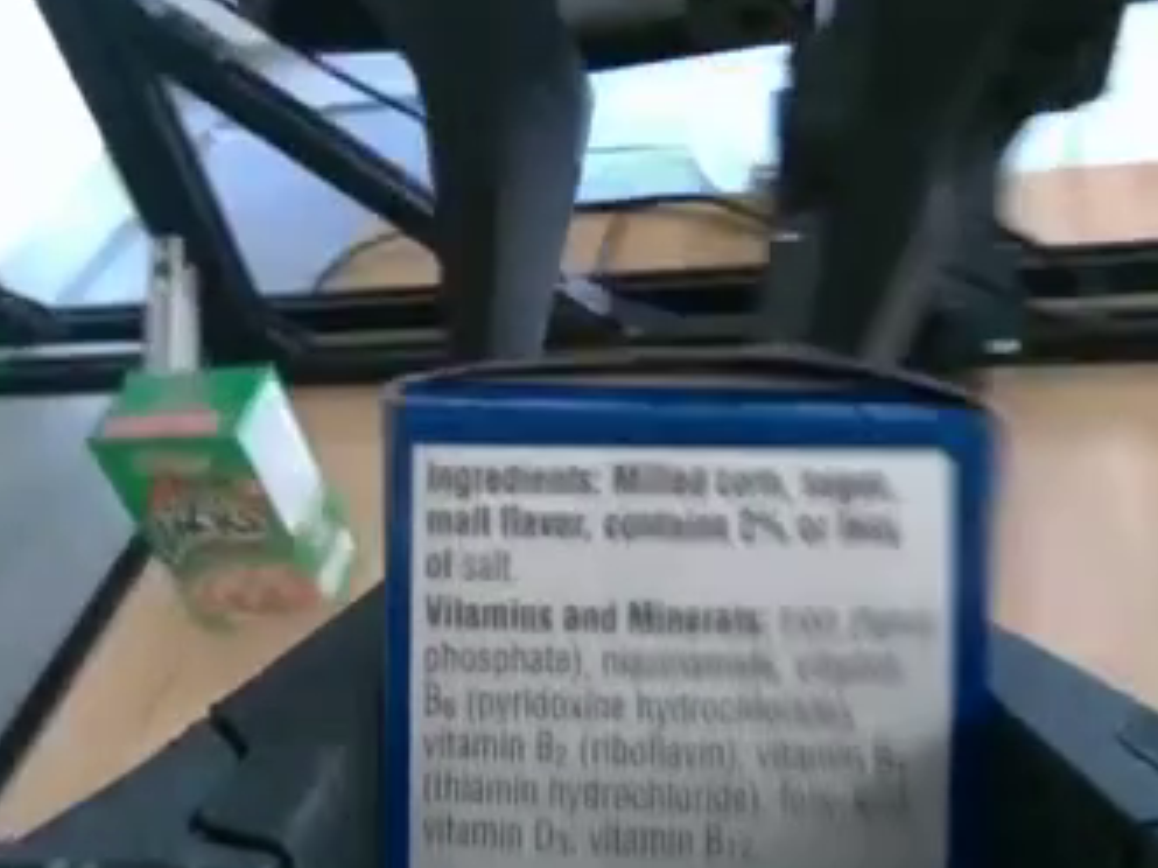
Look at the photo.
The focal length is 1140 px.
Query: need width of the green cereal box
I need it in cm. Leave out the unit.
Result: 8.2
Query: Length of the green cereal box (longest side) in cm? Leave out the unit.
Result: 11.8
